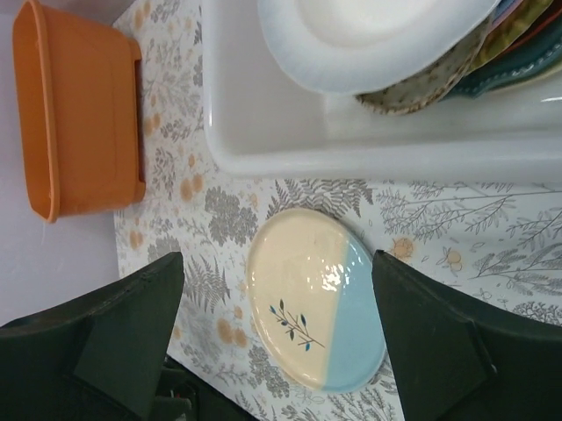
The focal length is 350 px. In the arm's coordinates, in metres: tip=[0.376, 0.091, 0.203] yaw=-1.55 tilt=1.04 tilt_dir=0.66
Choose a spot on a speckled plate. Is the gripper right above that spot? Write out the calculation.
Speckled plate: pixel (416, 92)
Spot straight below the gripper: (448, 220)
Offset right in the image ≈ 0.009 m (measured parallel to the ground, though from here the point appears left of the landing spot)
Offset up in the image ≈ 0.086 m
Image right, in the arm's axes = (cos(yaw), sin(yaw)) = (cos(-1.55), sin(-1.55)) = (0.021, -1.000)
Image up, in the arm's axes = (-sin(yaw), cos(yaw)) = (1.000, 0.021)
Move = offset right * image right + offset up * image up = 0.009 * (0.021, -1.000) + 0.086 * (1.000, 0.021) = (0.086, -0.007) m
Target = tip + move = (0.376, 0.091) + (0.086, -0.007) = (0.462, 0.084) m
Distance to move = sqrt(0.086^2 + (-0.007)^2) = 0.086 m
Lined up (within 0.02 m)? 0.086 >= 0.02, so no
